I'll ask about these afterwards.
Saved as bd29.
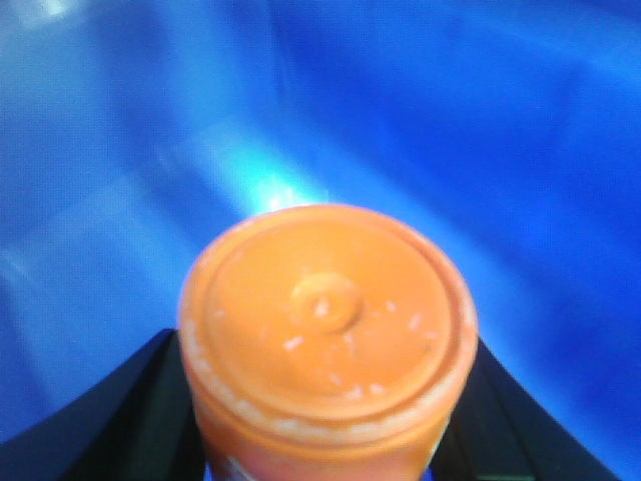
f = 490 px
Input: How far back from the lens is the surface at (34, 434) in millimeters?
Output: 70
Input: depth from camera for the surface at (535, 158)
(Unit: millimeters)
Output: 270
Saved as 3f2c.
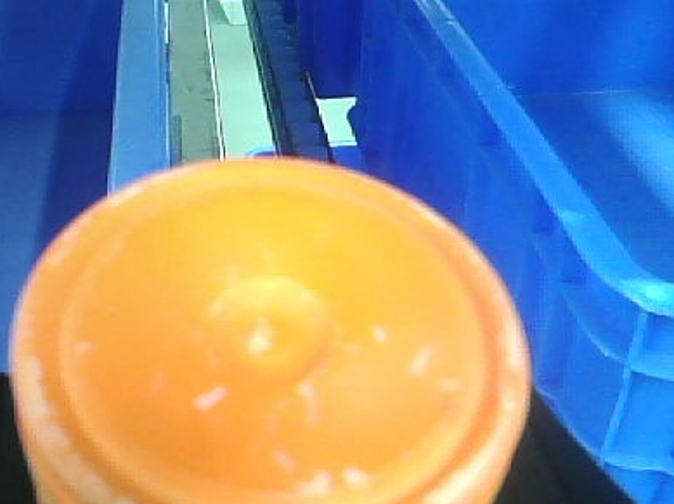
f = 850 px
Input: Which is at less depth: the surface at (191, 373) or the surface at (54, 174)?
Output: surface at (191, 373)
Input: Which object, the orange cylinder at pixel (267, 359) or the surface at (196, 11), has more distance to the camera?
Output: surface at (196, 11)
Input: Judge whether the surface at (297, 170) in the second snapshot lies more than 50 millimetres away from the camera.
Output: Yes
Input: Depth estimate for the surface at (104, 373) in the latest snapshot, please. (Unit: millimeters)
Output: 79
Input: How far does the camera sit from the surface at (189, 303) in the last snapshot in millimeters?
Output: 84
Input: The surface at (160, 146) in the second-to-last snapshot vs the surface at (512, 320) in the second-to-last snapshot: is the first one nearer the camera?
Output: No
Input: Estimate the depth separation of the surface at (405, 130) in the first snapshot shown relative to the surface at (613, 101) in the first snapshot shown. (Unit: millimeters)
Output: 123
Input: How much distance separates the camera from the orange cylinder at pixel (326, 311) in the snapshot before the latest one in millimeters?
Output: 80
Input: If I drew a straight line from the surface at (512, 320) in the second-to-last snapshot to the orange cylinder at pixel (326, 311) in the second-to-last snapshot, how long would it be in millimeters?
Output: 256
